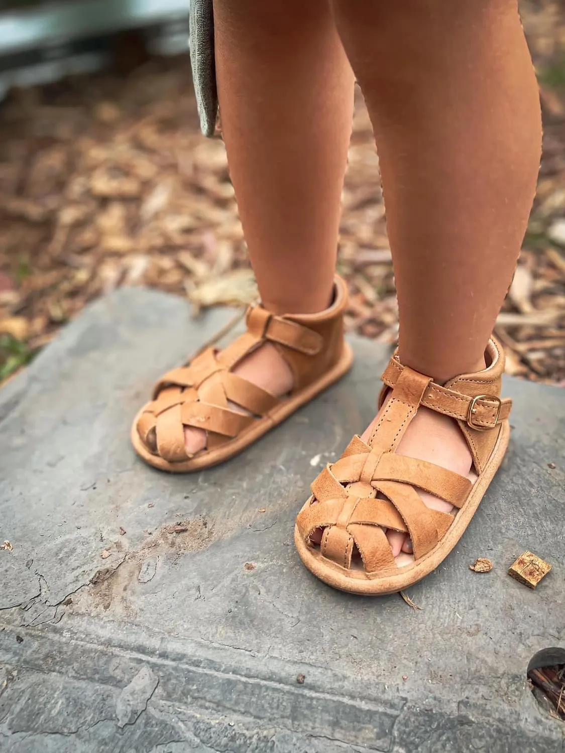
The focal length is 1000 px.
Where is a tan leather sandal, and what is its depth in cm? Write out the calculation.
Pixel: (399, 484)
Edge pixels: (326, 581), (502, 351)
Span in pixels = sqrt((502 - 326)^2 + (581 - 351)^2) = 290 px
True span ≈ 12.9 cm
Distance = focal length * true span / span in pixels = 1000 * 12.9 / 290 = 44.5 cm
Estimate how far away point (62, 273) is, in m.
0.80
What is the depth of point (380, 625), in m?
0.43
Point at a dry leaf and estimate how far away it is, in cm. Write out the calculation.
Pixel: (225, 290)
Edge pixels: (188, 298), (255, 283)
Span in pixels = sqrt((255 - 188)^2 + (298 - 283)^2) = 69 px
True span ≈ 4.7 cm
Distance = focal length * true span / span in pixels = 1000 * 4.7 / 69 = 68.1 cm
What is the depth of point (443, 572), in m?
0.44
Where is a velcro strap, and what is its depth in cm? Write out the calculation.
Pixel: (457, 402)
Edge pixels: (383, 373), (505, 418)
Span in pixels = sqrt((505 - 383)^2 + (418 - 373)^2) = 130 px
True span ≈ 5.8 cm
Distance = focal length * true span / span in pixels = 1000 * 5.8 / 130 = 44.6 cm
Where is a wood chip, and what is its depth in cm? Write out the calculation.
Pixel: (522, 289)
Edge pixels: (521, 264), (523, 313)
Span in pixels = sqrt((523 - 521)^2 + (313 - 264)^2) = 49 px
True span ≈ 3.4 cm
Distance = focal length * true span / span in pixels = 1000 * 3.4 / 49 = 69.4 cm
